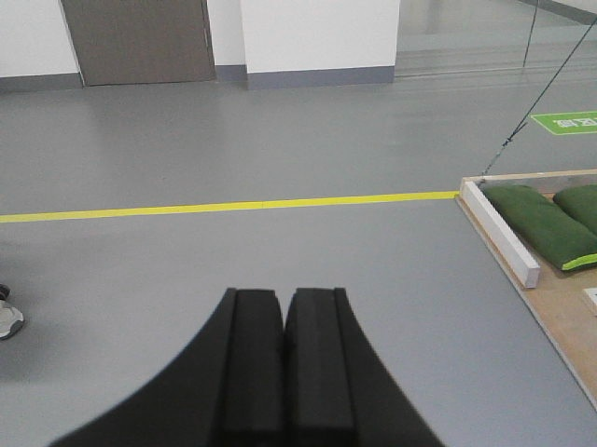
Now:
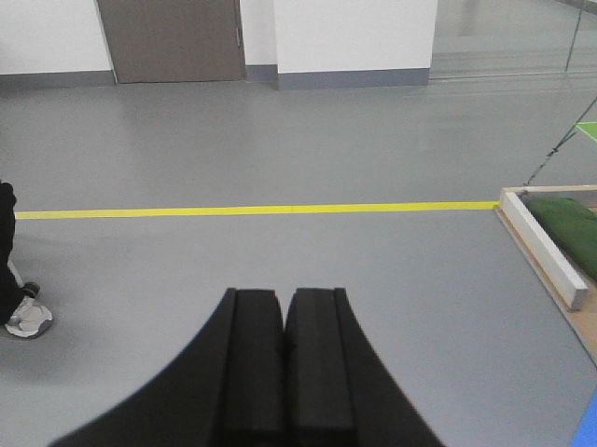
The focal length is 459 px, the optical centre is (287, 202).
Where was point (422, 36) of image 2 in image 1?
[386, 35]
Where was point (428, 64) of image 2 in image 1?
[393, 62]
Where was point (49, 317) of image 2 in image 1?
[21, 318]
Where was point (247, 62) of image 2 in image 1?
[216, 63]
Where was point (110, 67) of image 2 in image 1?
[77, 70]
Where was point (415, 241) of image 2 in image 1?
[381, 231]
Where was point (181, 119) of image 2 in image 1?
[151, 120]
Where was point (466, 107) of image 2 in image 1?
[430, 103]
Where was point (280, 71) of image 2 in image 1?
[249, 71]
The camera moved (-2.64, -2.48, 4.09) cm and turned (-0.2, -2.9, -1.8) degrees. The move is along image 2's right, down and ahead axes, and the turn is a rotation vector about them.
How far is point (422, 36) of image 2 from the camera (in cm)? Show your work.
Same point in image 1: (386, 35)
Lens distortion: small
Corrected for the turn = (386, 35) rotated by (0.2, 2.9, 1.8) degrees = (416, 35)
Parallax in x = 416 - 422 = -6 px, too small to triangulate
Depth ≈ 281.3 cm
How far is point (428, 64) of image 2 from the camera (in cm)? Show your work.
Same point in image 1: (393, 62)
Lens distortion: small
Corrected for the turn = (393, 62) rotated by (0.2, 2.9, 1.8) degrees = (422, 62)
Parallax in x = 422 - 428 = -6 px, too small to triangulate
Depth ≈ 289.9 cm
